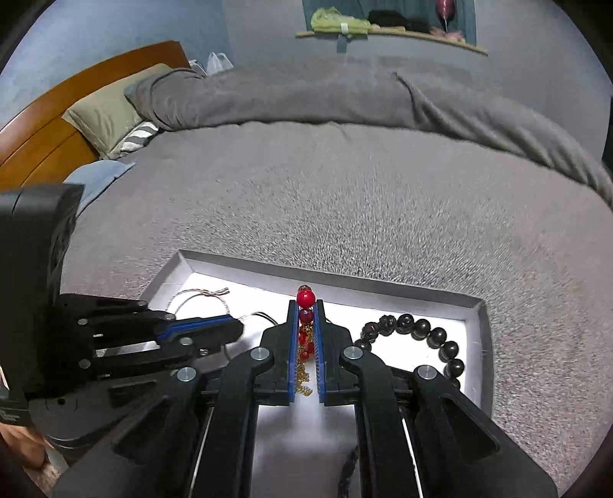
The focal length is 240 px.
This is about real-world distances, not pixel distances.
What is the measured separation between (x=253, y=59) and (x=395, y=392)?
2443 millimetres

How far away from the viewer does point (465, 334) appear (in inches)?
5.77

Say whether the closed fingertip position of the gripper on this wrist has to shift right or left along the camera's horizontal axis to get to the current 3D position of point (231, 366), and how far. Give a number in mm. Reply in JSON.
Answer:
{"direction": "left", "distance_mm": 25}

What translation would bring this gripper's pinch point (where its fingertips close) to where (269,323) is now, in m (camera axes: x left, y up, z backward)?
(0.030, -0.025, -0.065)

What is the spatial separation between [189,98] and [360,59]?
0.71 metres

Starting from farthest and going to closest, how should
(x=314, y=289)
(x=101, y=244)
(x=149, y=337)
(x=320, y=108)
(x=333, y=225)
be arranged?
(x=320, y=108) > (x=101, y=244) > (x=333, y=225) > (x=314, y=289) > (x=149, y=337)

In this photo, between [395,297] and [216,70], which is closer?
[395,297]

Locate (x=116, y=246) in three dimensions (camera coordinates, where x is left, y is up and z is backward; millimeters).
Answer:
(320, 7, -311)

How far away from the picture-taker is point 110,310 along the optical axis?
112 mm

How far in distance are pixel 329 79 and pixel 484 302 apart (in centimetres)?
60.9

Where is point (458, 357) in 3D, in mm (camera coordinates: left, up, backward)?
(-118, -81, -137)

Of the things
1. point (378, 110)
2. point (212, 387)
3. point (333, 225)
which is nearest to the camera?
point (212, 387)

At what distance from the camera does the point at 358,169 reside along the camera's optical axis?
338 mm

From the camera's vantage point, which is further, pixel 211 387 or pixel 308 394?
pixel 308 394

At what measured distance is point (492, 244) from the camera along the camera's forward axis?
0.20 meters

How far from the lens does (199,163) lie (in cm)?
45.5

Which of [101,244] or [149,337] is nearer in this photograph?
[149,337]

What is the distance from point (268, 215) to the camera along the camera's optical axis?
0.966 ft

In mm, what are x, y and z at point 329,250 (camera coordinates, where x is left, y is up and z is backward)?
(-26, 1, -238)

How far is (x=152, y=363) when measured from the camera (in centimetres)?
8.8

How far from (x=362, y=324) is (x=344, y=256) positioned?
0.07m

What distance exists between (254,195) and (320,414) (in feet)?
0.94

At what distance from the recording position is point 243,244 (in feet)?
0.87

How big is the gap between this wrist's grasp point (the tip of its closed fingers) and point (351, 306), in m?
0.07

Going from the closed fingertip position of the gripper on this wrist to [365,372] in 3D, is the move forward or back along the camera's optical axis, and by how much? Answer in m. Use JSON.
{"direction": "back", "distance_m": 0.063}

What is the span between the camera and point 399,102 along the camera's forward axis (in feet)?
1.37

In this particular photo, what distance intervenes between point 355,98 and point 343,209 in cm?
35.9
